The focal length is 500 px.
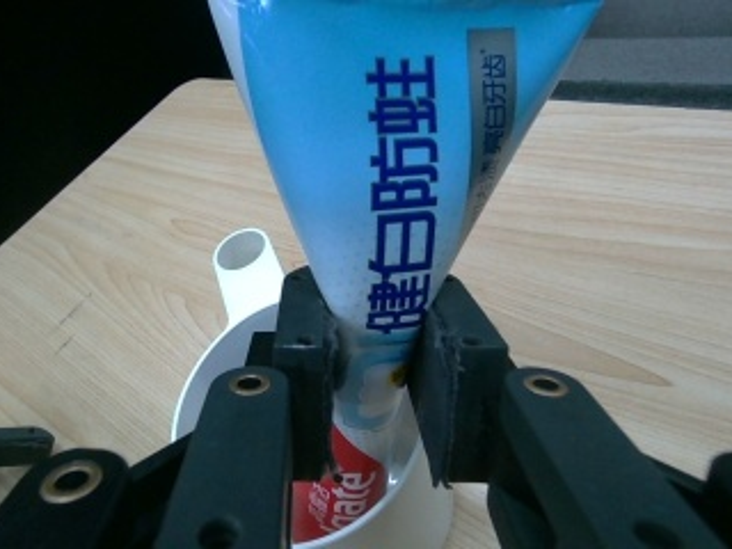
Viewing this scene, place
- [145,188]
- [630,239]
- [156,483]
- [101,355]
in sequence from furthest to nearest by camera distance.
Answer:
[145,188] → [101,355] → [630,239] → [156,483]

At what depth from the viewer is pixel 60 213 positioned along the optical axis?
0.42 m

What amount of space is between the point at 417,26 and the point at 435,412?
5.7 cm

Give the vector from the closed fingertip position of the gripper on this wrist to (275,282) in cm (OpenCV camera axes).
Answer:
(-3.0, -0.4, 5.6)

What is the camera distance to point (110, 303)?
328 mm

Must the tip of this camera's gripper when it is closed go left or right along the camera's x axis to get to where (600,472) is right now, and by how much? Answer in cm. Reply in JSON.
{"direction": "right", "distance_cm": 2.7}

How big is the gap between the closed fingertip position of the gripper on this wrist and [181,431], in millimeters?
61

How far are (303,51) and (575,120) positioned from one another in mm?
314

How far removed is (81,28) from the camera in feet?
3.66

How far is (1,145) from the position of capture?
1.03 metres

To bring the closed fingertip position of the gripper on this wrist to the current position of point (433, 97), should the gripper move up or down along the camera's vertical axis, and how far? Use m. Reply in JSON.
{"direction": "up", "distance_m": 0.029}

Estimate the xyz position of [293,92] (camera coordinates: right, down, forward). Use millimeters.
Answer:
(-9, -23, 63)

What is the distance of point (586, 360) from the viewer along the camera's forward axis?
9.01 inches

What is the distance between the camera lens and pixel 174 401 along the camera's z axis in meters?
0.27

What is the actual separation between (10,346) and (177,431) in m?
0.28

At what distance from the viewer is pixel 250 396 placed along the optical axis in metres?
0.07

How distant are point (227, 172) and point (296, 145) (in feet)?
1.14

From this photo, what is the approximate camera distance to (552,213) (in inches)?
11.29

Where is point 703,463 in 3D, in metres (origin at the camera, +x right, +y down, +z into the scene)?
(0.124, 0.070, 0.193)

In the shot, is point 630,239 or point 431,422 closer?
point 431,422

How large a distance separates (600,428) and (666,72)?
57.03 inches

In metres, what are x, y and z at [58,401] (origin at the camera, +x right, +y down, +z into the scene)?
(-0.186, 0.077, 0.284)

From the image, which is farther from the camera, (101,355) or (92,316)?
(92,316)

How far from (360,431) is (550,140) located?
281 millimetres

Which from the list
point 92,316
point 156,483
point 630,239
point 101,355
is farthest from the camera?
point 92,316

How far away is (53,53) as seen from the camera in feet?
3.53

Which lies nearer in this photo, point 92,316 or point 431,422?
point 431,422
